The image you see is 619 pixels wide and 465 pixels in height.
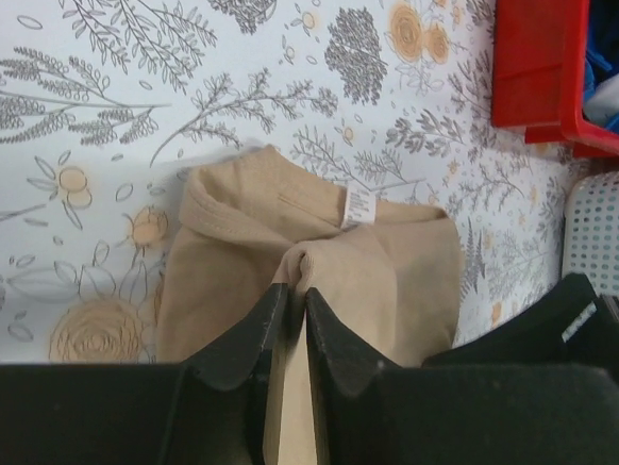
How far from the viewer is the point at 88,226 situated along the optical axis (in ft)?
0.578

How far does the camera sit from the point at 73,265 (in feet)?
0.567

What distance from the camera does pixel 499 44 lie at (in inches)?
15.47

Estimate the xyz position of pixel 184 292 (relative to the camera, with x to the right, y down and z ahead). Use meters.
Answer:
(-0.056, 0.027, 0.186)

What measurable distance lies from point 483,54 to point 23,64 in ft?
1.204

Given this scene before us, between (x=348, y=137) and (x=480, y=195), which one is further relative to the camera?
(x=480, y=195)

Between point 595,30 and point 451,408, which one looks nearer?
point 451,408

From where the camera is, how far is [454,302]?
31.9 centimetres

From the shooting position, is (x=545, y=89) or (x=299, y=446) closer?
(x=299, y=446)

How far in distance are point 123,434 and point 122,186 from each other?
174 mm

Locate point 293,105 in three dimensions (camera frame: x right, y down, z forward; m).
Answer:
(-0.010, -0.074, 0.246)

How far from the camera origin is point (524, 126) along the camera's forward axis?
383 mm

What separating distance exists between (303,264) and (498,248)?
323 mm

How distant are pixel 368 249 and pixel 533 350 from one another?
133mm

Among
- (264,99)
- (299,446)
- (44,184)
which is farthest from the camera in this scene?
(264,99)

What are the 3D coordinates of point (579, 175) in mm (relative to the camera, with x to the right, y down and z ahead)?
(366, -78, 574)

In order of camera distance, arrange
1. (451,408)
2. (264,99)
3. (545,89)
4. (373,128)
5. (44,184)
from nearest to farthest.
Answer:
1. (451,408)
2. (44,184)
3. (264,99)
4. (373,128)
5. (545,89)

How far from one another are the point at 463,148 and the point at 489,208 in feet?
0.248

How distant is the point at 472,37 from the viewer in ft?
1.228

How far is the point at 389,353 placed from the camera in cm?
26.1

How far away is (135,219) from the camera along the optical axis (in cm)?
18.9

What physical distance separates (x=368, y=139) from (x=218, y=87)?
117 mm

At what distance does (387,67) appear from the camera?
0.985 ft
